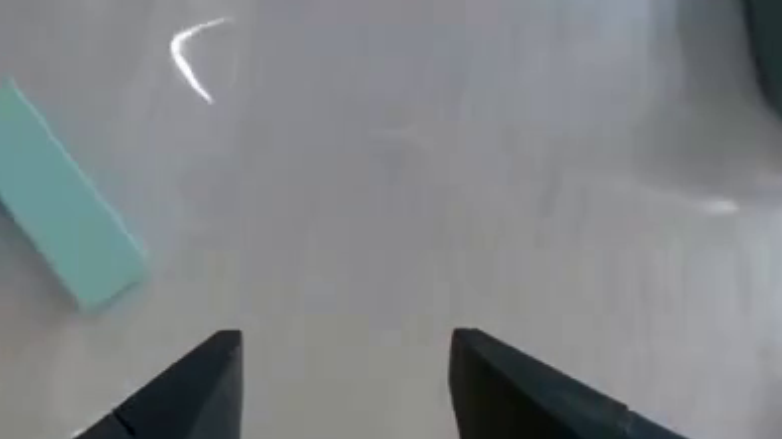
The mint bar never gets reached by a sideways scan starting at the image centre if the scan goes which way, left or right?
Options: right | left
right
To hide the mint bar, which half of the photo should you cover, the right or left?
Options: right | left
left
